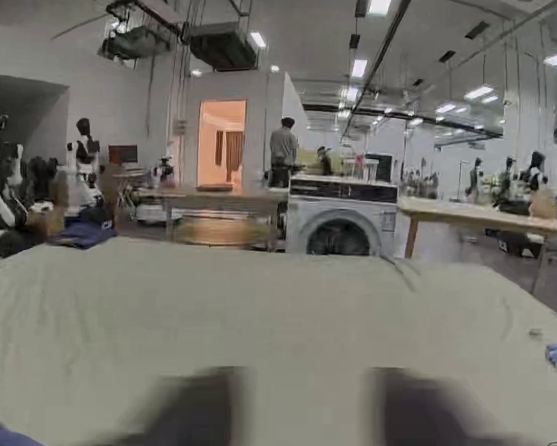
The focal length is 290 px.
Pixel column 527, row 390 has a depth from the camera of 12.7 in.
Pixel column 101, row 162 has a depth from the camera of 193.2 in.
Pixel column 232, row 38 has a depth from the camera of 186.1 in.
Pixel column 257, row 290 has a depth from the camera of 30.7 in.
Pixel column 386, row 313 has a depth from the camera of 25.5 in.
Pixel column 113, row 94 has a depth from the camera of 195.1 in.
